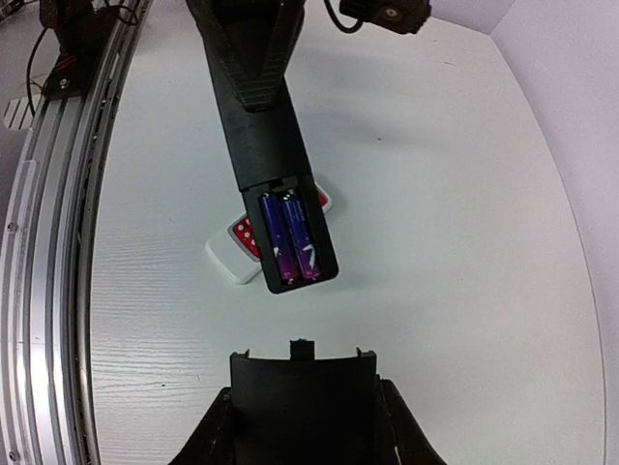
I'd like the distance from the camera to the flat black battery cover @ <302, 392>. Give it in inches.
Answer: ~3.2 inches
I need the actual distance from the flat black battery cover @ <302, 392> to the surface at <481, 54>, not the on-screen one. Give it in inches.
Answer: ~27.9 inches
Range to the surface at <400, 101>? Give it in inches.
Answer: ~17.3 inches
camera to the surface at <481, 54> distance pls
Give it in inches.
Answer: ~21.3 inches
What's the camera depth reading for the surface at <195, 220>? Give it in inches.
Answer: ~12.9 inches
Work out how far the surface at <552, 430> is from the camera's viewpoint. Give it in inches.
Answer: ~12.4 inches
